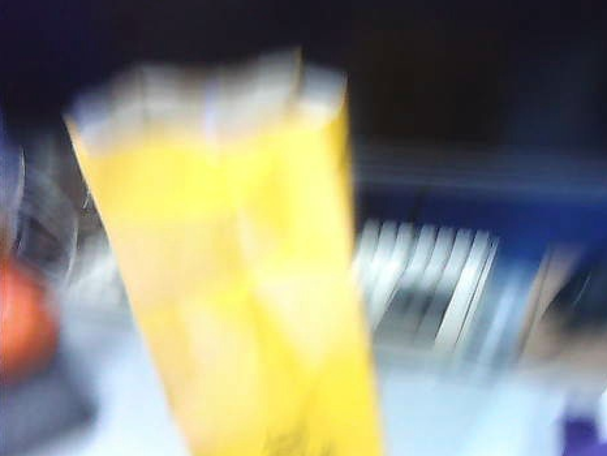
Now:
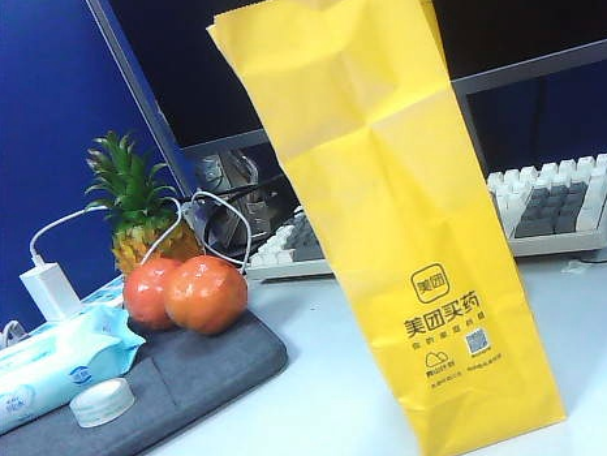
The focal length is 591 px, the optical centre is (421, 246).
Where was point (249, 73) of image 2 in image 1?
[117, 218]
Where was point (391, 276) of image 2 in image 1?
[243, 440]
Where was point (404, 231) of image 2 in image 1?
[266, 397]
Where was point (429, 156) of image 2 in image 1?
[310, 326]
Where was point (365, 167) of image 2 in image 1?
[236, 330]
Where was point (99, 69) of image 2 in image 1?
out of view
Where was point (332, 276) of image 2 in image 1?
hidden
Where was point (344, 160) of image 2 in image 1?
[213, 321]
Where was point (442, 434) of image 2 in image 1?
out of view
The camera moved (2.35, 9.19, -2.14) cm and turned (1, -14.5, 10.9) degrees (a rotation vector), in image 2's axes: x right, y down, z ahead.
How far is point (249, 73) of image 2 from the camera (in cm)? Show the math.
Match in image 1: (117, 218)
Lens distortion: small
Corrected for the turn = (117, 218) rotated by (-1, 14.5, -10.9) degrees = (288, 270)
Parallax in y = 270 − 73 = 197 px
Pixels from centre = 270 − 246 = 24 px
Depth = (focal length × move down − pixels from centre × move ahead) / parallax = (591 × 9.19 − 24 × (-2.14)) / 197 = (5431.29 − (-51.36)) / 197 = 5482.65 / 197 = 27.8 cm
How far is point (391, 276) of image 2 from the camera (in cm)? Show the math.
Match in image 1: (243, 440)
Lens distortion: small
Corrected for the turn = (243, 440) rotated by (-1, 14.5, -10.9) degrees = (435, 460)
Parallax in y = 460 − 276 = 184 px
Pixels from centre = 460 − 246 = 214 px
Depth = (focal length × move down − pixels from centre × move ahead) / parallax = (591 × 9.19 − 214 × (-2.14)) / 184 = (5431.29 − (-457.96)) / 184 = 5889.25 / 184 = 32.0 cm
